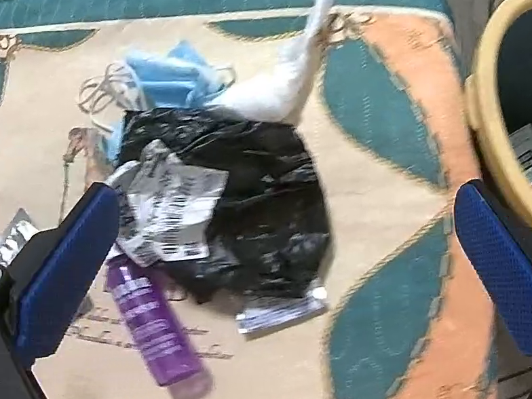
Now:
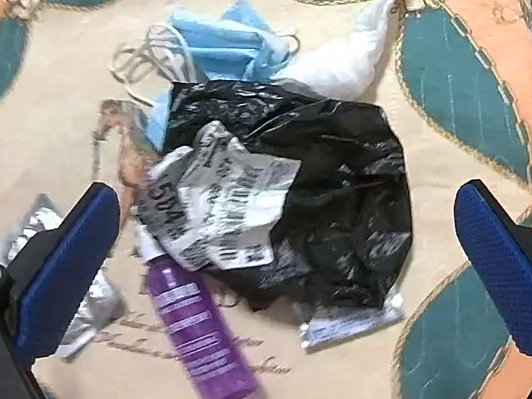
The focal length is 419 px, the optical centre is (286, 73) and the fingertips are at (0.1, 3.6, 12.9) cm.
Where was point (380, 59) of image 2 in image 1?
[303, 86]
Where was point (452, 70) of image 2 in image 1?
[368, 92]
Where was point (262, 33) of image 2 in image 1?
[199, 68]
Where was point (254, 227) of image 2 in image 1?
[189, 226]
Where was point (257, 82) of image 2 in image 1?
[194, 108]
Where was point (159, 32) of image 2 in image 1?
[117, 69]
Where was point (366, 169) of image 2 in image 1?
[282, 178]
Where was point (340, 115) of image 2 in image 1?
[259, 133]
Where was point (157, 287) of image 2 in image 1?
[115, 282]
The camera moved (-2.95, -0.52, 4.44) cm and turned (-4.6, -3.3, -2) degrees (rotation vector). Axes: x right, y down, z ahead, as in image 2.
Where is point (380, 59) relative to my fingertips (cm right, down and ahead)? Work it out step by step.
Match in image 1: (303, 86)
Lens distortion: small
Without the rotation = (303, 86) rotated by (4.6, 3.3, 2) degrees = (327, 53)
Shift in x = 327 − 380 = -53 px
Pixels from centre = 327 − 286 = 41 px
Depth = (focal length × move right − pixels from centre × move ahead) / shift = (419 × (-2.95) − 41 × 4.44) / (-53) = (-1236.05 − 182.04) / (-53) = -1418.09 / (-53) = 26.8 cm
Right of the camera = (x − centre x) × depth / focal length = (380 − 286) × 26.8 / 419 = 6.0 cm
Down from the camera = (y − centre y) × depth / focal length = (59 − 73) × 26.8 / 419 = -0.9 cm
From the fingertips = (right, down, depth) − fingertips = (6.0, -0.9, 26.8) − (0.1, 3.6, 12.9) = (5.9, -4.5, 13.9) cm
Between the fingers? no
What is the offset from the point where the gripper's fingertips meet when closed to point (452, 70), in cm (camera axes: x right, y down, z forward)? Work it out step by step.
Match in image 1: (368, 92)
Lens distortion: too large to triangulate
Depth by eye ≈ 25.8 cm
Right of the camera ≈ 10.8 cm
Down from the camera ≈ -0.2 cm
From the fingertips = (right, down, depth) − fingertips = (10.8, -0.2, 25.8) − (0.1, 3.6, 12.9) = (10.7, -3.8, 12.9) cm
Between the fingers? no
